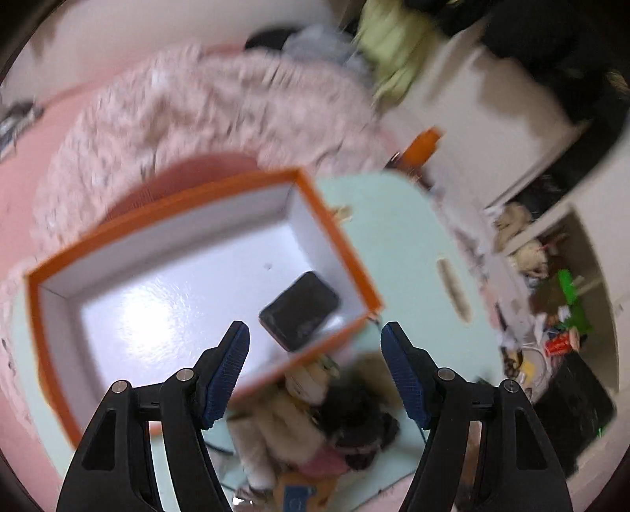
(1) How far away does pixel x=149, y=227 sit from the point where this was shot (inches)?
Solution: Somewhere near 5.4 in.
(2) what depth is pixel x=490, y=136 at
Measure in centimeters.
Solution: The depth is 53.0 cm.
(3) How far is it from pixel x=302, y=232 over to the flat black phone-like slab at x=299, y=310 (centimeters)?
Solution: About 7.5 cm.
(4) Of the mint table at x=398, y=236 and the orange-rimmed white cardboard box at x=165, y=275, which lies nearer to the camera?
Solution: The orange-rimmed white cardboard box is closest.
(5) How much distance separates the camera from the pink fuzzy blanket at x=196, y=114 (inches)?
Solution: The pink fuzzy blanket at x=196, y=114 sits about 14.4 in away.
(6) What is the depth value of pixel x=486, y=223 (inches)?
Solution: Looks like 25.5 in.
